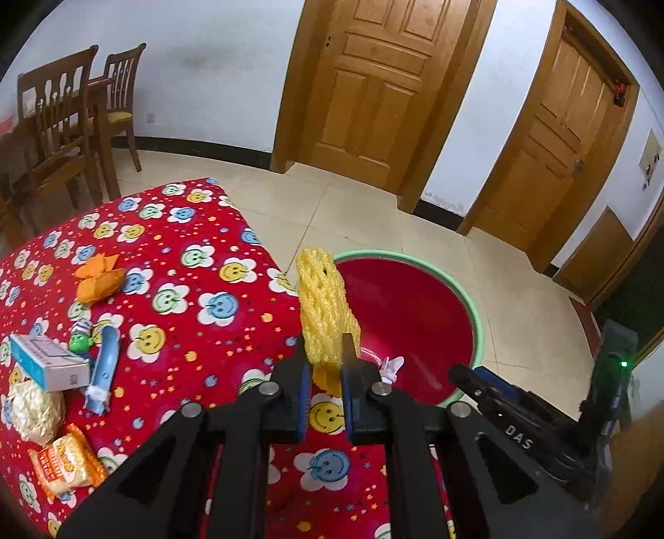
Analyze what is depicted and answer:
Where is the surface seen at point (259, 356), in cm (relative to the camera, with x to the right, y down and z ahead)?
(-5.5, 6.5, 18.9)

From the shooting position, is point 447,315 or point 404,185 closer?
point 447,315

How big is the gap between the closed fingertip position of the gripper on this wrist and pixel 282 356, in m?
0.079

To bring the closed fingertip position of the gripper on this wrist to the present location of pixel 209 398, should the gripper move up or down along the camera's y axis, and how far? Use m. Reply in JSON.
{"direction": "down", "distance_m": 0.056}

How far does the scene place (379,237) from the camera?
133.7 centimetres

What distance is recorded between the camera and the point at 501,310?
45.93 inches

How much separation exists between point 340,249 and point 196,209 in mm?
928

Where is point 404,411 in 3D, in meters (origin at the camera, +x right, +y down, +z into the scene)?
(0.022, 0.040, 0.064)

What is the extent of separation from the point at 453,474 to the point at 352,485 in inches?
5.08

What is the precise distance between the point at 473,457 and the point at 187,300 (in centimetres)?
23.3

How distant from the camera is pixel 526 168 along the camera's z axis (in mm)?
1313

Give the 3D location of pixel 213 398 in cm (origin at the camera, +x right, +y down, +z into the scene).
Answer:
(-8.5, 9.1, 15.7)

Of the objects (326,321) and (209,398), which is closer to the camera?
(326,321)

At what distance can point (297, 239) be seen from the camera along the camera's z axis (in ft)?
3.872

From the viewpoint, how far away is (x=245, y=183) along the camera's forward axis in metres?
1.428

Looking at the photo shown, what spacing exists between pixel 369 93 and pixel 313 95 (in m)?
0.365

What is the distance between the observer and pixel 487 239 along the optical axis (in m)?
1.683

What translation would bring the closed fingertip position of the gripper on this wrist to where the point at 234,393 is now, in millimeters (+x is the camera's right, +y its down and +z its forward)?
(-70, 53, 34)

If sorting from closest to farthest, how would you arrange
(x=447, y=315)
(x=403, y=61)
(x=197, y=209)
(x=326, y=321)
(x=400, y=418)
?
(x=400, y=418), (x=326, y=321), (x=197, y=209), (x=447, y=315), (x=403, y=61)

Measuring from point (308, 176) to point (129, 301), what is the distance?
5.268 feet

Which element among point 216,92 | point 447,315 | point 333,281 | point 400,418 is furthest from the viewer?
point 216,92

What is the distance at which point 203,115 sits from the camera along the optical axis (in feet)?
4.410

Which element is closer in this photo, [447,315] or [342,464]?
[342,464]

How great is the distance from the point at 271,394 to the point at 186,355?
0.141 metres

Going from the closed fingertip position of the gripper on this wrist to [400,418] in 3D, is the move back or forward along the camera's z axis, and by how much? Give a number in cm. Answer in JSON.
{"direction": "back", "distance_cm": 6.9}

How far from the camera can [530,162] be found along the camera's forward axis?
1.271m

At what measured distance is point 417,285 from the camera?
37.6 cm
